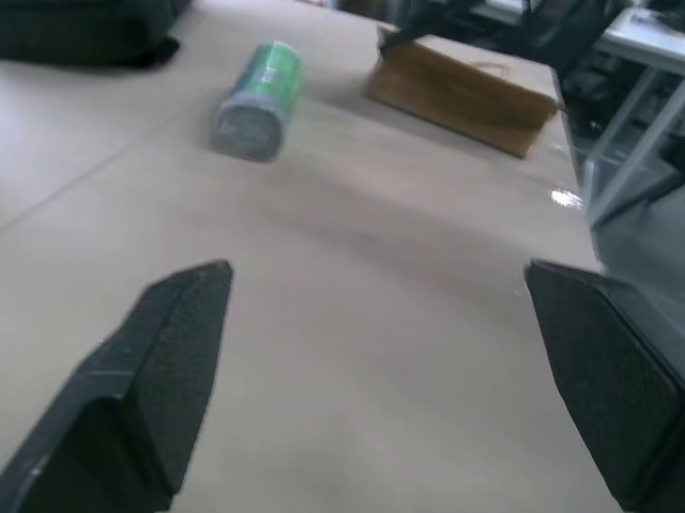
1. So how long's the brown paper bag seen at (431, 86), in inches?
6.6
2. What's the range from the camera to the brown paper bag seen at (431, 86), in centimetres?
40.1
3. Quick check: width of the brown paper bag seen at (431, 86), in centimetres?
5.7
